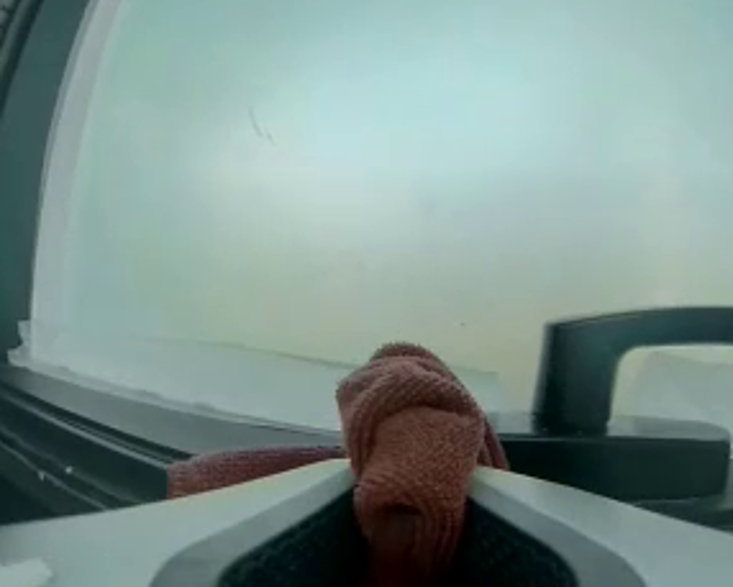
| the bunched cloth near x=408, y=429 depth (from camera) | 9.0 centimetres. |
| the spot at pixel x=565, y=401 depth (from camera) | 11.7 centimetres. |
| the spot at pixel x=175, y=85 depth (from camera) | 22.8 centimetres. |
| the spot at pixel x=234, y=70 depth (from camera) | 21.1 centimetres. |
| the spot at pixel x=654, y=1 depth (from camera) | 13.3 centimetres. |
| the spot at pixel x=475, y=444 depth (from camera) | 9.0 centimetres. |
